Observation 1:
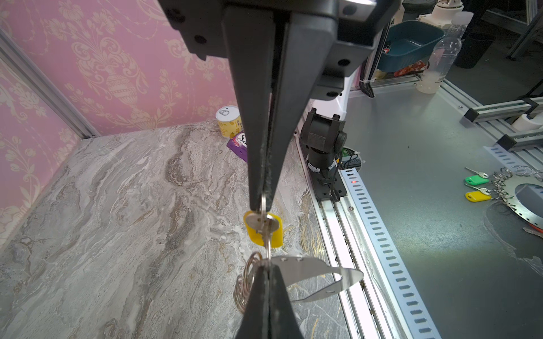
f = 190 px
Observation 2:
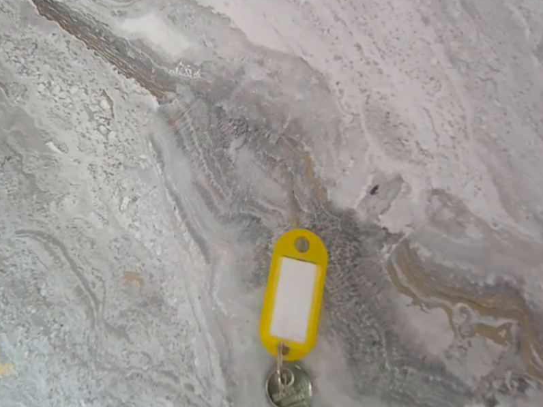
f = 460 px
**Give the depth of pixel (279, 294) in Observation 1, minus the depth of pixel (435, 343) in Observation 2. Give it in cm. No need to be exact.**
-12

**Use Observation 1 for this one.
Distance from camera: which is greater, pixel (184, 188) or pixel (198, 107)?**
pixel (198, 107)

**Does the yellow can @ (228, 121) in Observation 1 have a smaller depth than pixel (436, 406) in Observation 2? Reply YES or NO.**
NO

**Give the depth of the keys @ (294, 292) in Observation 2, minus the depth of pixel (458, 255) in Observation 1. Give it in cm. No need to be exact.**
-16

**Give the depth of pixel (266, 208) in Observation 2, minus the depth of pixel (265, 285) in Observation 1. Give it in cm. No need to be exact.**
12

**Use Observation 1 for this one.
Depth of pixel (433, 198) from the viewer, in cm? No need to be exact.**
42

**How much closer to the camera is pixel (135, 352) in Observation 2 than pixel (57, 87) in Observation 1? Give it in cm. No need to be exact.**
41

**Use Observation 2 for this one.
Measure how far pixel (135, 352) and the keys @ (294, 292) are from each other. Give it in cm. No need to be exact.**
7

